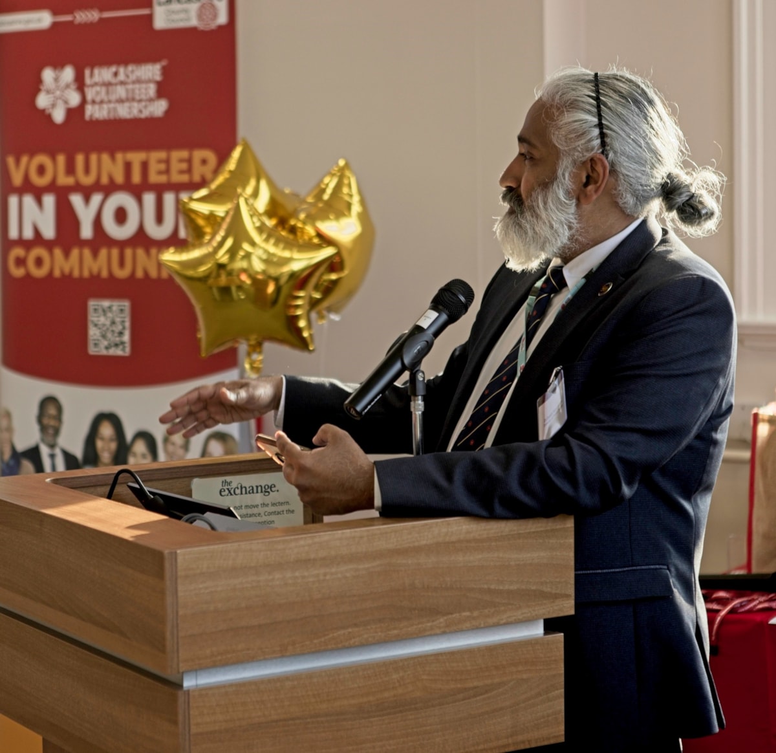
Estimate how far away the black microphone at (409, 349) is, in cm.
422.8
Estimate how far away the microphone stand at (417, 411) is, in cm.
426.7
